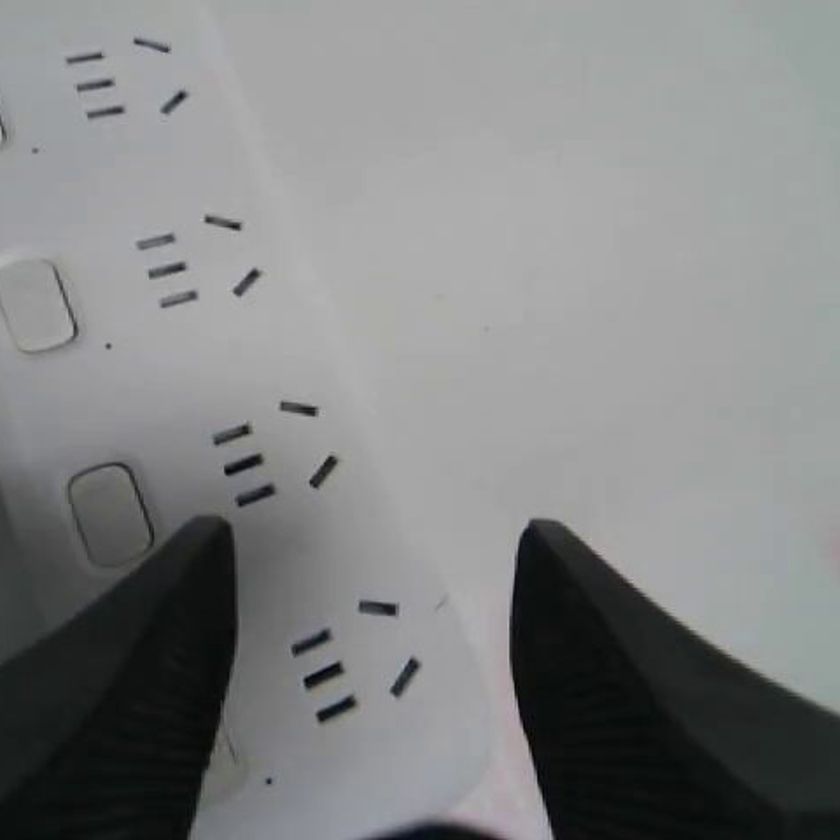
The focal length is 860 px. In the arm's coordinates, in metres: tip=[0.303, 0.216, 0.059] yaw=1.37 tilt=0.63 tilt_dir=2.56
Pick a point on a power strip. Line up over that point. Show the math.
Power strip: at (147, 350)
Going straight down, the gripper lands at: (309, 612)
Error right in the image ≈ -0.032 m
Error up in the image ≈ 0.049 m
Image right, in the arm's axes = (cos(yaw), sin(yaw)) = (cos(1.37), sin(1.37)) = (0.199, 0.980)
Image up, in the arm's axes = (-sin(yaw), cos(yaw)) = (-0.980, 0.199)
Move = error right × image right + error up × image up = -0.032 × (0.199, 0.980) + 0.049 × (-0.980, 0.199) = (-0.054, -0.022) m
Goal = tip + move = (0.303, 0.216) + (-0.054, -0.022) = (0.249, 0.194) m
Length of the move = √((-0.054)² + (-0.022)²) = 0.058 m
Already lined up (within 0.02 m)? 0.058 ≥ 0.02, so no
